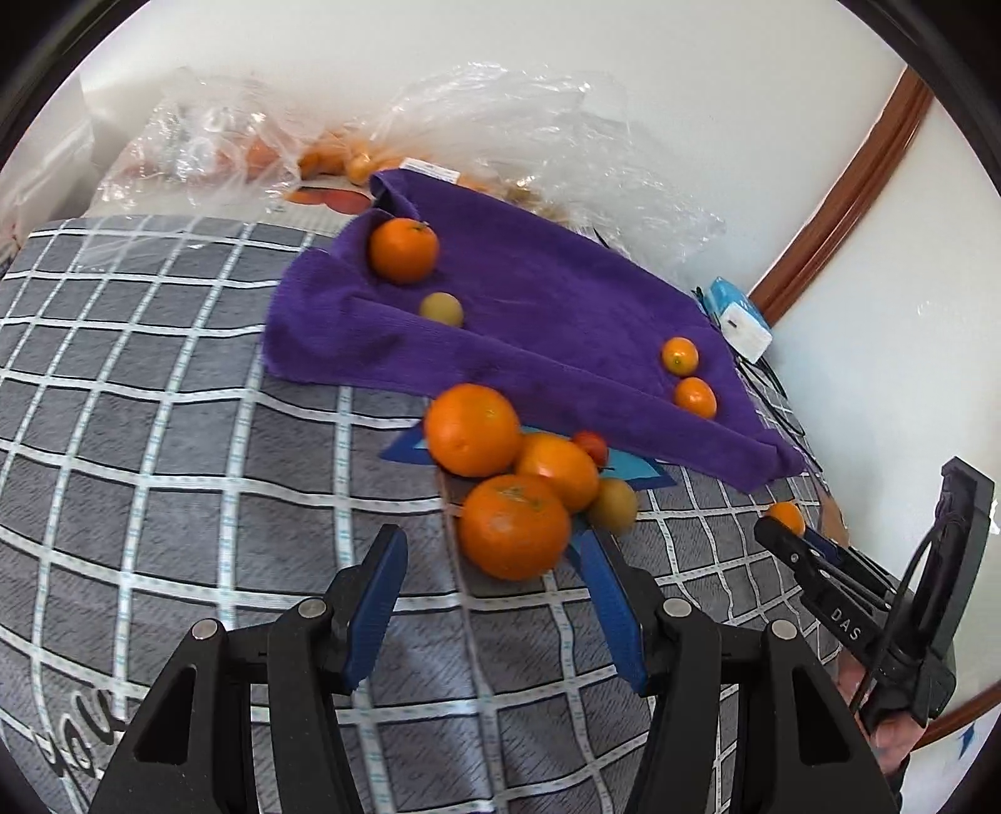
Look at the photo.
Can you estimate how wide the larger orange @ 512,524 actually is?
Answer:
41 millimetres wide.
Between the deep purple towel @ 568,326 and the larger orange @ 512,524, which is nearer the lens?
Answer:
Pretty sure it's the larger orange.
